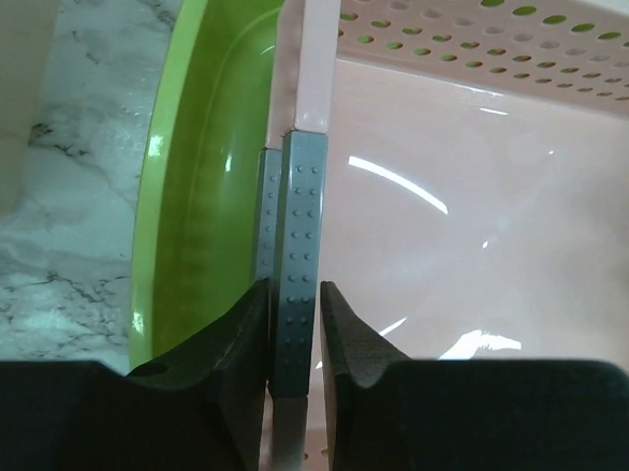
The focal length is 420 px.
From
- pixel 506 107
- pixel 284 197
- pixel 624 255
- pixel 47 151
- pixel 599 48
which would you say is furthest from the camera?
pixel 624 255

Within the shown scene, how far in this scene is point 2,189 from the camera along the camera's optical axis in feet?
0.663

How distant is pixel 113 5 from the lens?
0.213m

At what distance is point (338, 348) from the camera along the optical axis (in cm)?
8.7

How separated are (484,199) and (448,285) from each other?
0.055 metres

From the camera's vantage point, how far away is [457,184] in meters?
0.238

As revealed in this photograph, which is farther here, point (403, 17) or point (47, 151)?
point (47, 151)

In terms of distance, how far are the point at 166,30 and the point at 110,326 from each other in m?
0.162

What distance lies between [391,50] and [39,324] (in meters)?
0.225

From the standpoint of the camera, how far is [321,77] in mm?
123

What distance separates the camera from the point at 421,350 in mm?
243

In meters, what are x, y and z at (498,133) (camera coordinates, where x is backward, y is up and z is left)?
(-0.244, 0.059, -0.107)

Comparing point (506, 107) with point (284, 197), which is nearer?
point (284, 197)

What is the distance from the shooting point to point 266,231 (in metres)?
0.140

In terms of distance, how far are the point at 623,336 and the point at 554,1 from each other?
0.237 metres

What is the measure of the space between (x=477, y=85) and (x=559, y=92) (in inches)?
1.90

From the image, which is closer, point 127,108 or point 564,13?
point 564,13

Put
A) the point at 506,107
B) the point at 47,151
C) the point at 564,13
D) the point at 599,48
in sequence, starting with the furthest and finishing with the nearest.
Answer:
the point at 506,107 > the point at 47,151 > the point at 599,48 > the point at 564,13

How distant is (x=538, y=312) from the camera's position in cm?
26.4

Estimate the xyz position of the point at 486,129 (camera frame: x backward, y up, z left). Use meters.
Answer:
(-0.241, 0.061, -0.099)

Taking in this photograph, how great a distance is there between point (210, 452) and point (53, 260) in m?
0.192

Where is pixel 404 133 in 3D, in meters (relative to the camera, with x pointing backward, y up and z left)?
(-0.228, 0.055, -0.049)

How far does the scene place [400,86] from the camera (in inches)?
8.73
